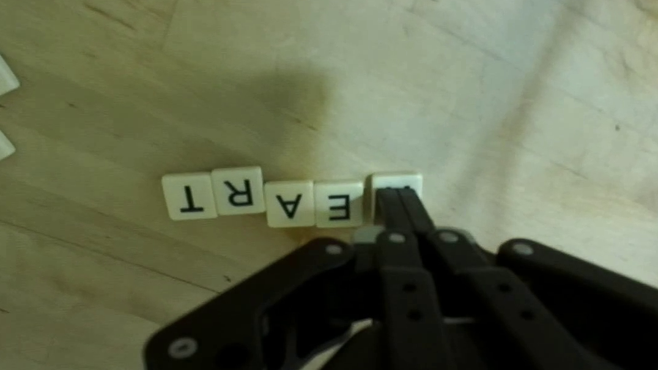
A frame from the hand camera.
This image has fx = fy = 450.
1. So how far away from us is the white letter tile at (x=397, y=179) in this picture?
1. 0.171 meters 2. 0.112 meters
1
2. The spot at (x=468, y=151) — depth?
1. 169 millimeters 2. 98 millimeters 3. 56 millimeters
1
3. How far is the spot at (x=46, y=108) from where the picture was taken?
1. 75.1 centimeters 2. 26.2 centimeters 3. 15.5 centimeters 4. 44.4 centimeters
3
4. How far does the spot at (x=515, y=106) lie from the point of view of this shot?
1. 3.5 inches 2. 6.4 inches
2
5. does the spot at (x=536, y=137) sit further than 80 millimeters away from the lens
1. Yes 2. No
1
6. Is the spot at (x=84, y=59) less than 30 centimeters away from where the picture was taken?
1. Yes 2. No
1
